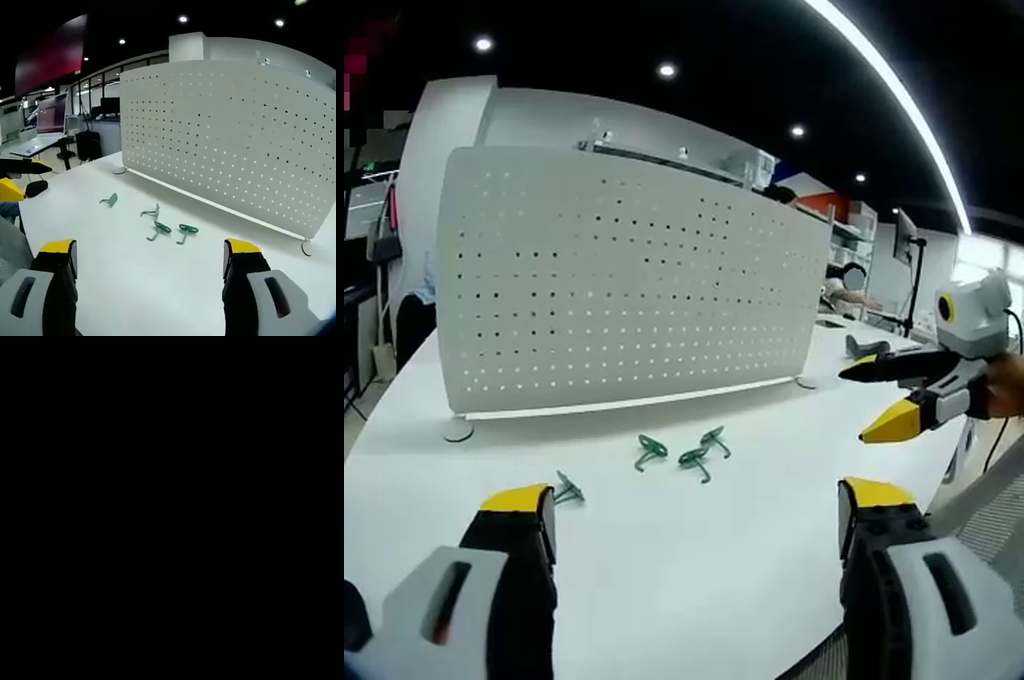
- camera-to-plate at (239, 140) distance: 304 millimeters
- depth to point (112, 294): 155 millimeters
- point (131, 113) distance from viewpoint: 457 millimeters
